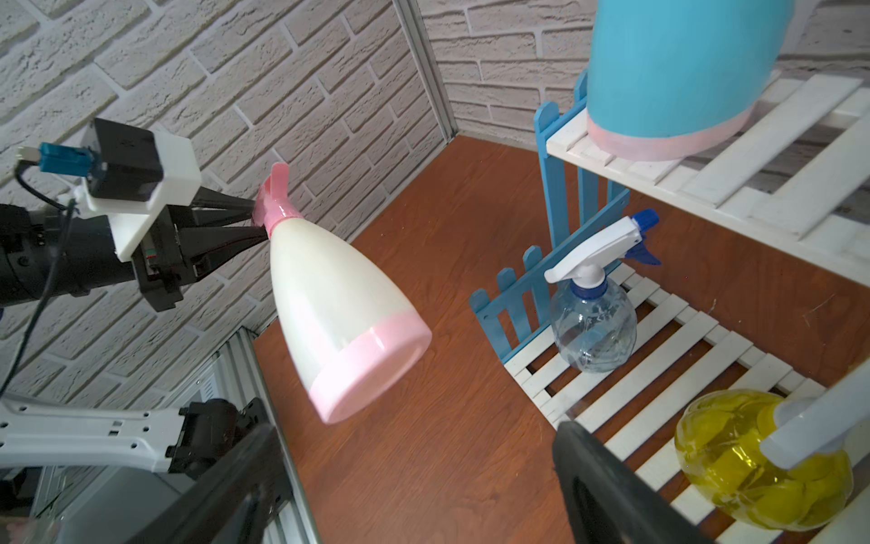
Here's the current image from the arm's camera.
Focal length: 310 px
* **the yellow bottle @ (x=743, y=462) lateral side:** Right.
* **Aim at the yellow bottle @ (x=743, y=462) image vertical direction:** Down.
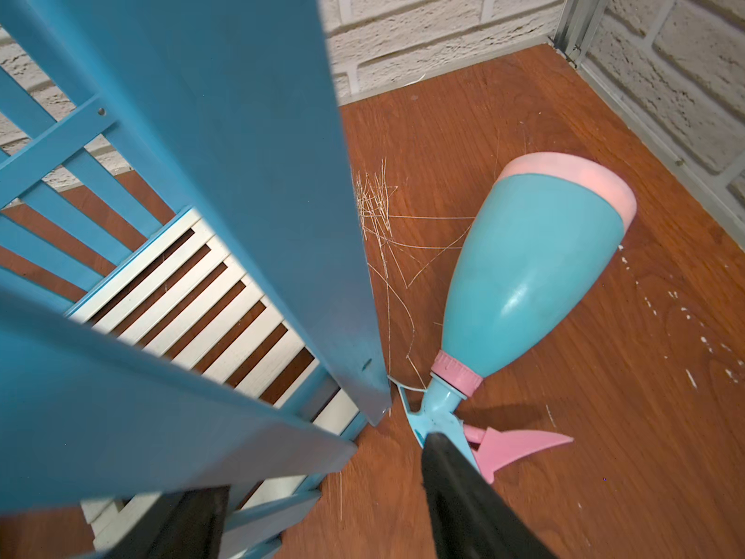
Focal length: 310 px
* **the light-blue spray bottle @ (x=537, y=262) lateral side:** Right.
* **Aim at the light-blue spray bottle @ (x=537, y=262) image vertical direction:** Up.
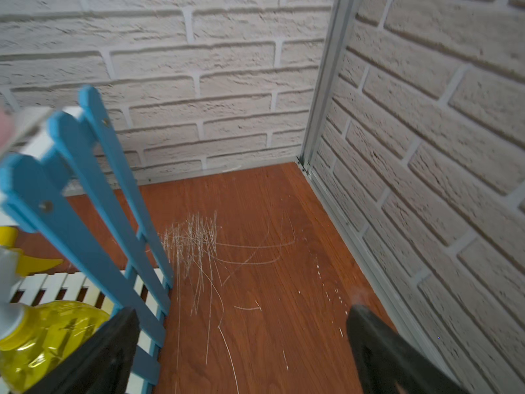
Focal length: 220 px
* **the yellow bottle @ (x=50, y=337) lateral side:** Left.
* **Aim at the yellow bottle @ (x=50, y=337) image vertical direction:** Down.
